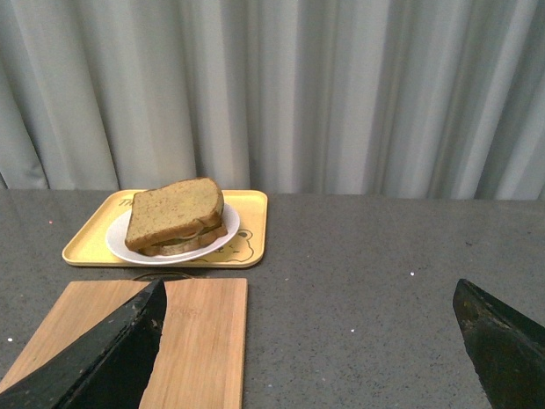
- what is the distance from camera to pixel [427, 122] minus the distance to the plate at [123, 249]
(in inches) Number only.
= 5.5
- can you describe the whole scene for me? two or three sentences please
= a sandwich sits on a white plate, which is on a yellow tray on a dark grey speckled surface. in front of it on the left is a wooden board, and the right side of the surface is mostly empty. there's a grey curtain behind, and two dark gripper fingers poke in from the bottom.
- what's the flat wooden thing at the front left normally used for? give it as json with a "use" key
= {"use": "cutting or serving food on"}
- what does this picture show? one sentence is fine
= a sandwich on a plate and yellow tray, with a wooden board in front, seen from between two dark gripper fingers.
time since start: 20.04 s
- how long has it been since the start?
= it's been 20.04 s since the start.
